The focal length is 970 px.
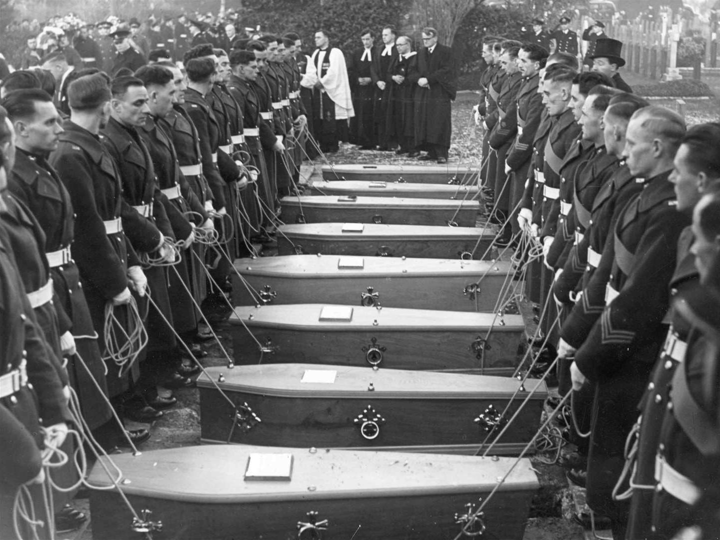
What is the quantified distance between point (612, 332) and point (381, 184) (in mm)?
5481

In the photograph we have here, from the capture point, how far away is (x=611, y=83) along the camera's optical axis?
17.3 ft

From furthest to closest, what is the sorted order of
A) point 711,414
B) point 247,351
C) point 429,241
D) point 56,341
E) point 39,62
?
point 39,62 > point 429,241 > point 247,351 > point 56,341 > point 711,414

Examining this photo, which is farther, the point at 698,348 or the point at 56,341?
the point at 56,341

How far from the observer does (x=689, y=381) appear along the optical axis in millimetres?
2283

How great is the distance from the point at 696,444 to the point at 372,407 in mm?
2035

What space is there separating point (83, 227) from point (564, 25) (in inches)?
514

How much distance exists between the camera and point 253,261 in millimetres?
6188

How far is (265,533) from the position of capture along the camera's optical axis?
129 inches

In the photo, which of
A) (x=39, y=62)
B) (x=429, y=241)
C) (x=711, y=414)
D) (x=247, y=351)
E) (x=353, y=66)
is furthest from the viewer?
(x=353, y=66)

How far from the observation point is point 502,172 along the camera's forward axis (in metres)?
8.16

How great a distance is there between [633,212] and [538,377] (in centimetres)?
199

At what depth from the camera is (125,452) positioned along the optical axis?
432 cm

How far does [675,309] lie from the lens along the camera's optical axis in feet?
8.21

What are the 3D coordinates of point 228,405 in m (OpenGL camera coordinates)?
(-0.58, -0.60, -4.29)

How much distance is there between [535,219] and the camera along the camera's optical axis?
5859 millimetres

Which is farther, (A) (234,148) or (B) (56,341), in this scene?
(A) (234,148)

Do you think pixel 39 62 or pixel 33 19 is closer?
pixel 39 62

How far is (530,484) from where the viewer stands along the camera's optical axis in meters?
3.39

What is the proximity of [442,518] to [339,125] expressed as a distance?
419 inches

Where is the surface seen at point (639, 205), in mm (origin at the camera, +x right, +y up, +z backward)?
(951, 220, -3298)

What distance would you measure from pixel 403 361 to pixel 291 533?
69.7 inches

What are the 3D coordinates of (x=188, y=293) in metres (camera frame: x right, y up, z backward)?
(-0.94, -0.13, -5.30)
